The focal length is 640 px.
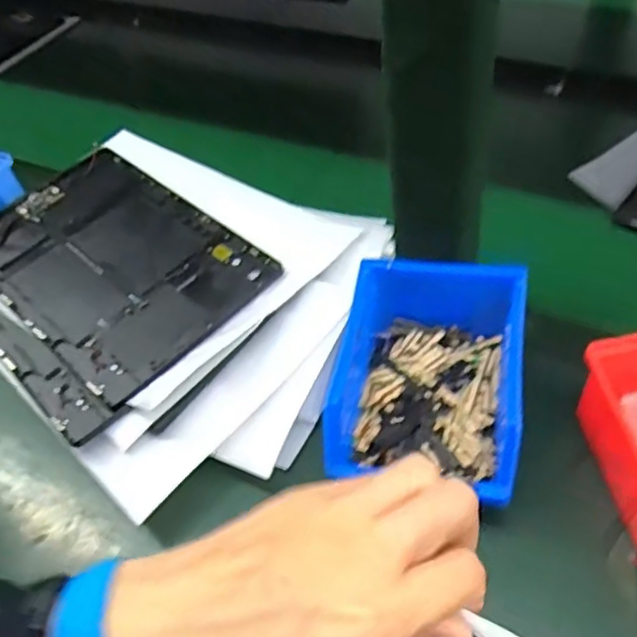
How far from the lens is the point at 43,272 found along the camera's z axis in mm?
500

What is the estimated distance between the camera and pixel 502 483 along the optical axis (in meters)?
0.342

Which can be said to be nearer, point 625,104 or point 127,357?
point 127,357

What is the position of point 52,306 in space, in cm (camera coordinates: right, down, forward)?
(-19.3, -0.7, 47.5)

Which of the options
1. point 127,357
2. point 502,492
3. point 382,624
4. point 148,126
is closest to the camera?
point 382,624

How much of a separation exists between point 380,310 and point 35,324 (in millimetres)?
245

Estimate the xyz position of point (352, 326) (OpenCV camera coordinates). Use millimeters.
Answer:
(21, 6, 395)

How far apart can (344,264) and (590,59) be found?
681 mm

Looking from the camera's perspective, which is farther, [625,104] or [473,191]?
[625,104]

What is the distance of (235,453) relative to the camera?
1.289ft

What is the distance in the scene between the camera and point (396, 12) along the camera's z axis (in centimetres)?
31.8

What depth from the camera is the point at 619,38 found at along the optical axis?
2.971 ft

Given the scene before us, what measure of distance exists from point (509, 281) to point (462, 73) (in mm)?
132

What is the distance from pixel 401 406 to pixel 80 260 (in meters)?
0.274

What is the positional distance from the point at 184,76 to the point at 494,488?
0.955 m

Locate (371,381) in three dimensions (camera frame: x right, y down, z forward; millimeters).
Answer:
(34, 42, 411)

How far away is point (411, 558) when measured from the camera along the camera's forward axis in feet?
0.708

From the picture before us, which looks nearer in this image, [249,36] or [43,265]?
[43,265]

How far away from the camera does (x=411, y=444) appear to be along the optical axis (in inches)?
14.99

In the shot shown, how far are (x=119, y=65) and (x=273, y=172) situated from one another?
37.7cm

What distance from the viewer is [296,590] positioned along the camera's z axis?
20.8 centimetres

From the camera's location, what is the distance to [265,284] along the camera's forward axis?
1.522 feet

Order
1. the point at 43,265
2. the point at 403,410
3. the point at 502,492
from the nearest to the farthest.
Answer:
the point at 502,492 < the point at 403,410 < the point at 43,265
